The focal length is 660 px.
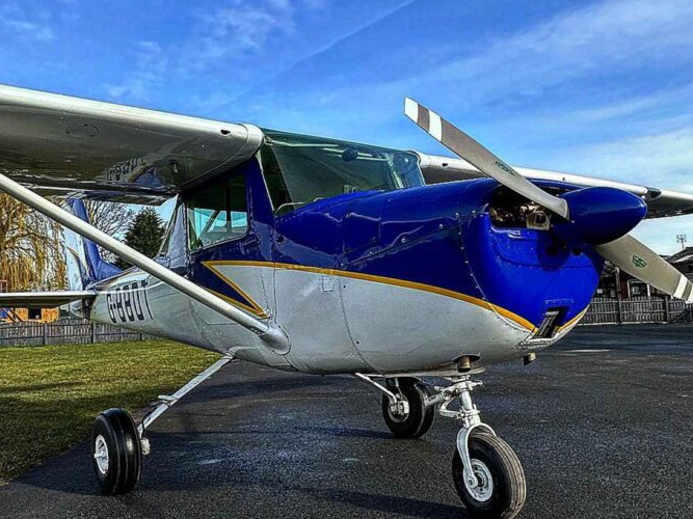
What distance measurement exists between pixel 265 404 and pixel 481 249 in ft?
22.0

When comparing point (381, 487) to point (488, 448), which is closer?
point (488, 448)

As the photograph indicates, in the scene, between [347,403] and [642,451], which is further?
[347,403]

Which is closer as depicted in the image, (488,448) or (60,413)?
(488,448)

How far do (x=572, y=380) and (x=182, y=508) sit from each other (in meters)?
8.74

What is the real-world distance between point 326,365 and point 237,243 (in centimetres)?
127

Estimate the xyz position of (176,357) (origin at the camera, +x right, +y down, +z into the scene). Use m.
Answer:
(-5.07, 2.92, 19.40)

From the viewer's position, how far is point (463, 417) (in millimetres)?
4210

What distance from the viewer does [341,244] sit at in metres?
4.20

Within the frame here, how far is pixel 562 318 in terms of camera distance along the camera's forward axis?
3.83 meters

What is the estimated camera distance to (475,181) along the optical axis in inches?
149

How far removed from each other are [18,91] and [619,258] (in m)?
4.05

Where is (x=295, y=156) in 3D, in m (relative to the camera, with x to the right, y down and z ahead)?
(-0.40, -0.80, 5.07)

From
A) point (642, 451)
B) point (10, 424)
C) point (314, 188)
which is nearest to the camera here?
point (314, 188)

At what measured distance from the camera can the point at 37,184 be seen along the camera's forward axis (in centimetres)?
612

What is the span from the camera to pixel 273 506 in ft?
14.9

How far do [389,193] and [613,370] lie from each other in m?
10.8

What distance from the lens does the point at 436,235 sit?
3672mm

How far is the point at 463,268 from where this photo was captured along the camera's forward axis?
3598 mm

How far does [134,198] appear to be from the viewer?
6937 mm

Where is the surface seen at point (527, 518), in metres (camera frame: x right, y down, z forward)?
(1.09, 1.57, 4.22)

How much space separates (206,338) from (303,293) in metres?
1.94

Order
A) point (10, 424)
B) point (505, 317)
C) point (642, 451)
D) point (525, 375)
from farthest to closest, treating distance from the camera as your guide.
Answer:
point (525, 375) → point (10, 424) → point (642, 451) → point (505, 317)
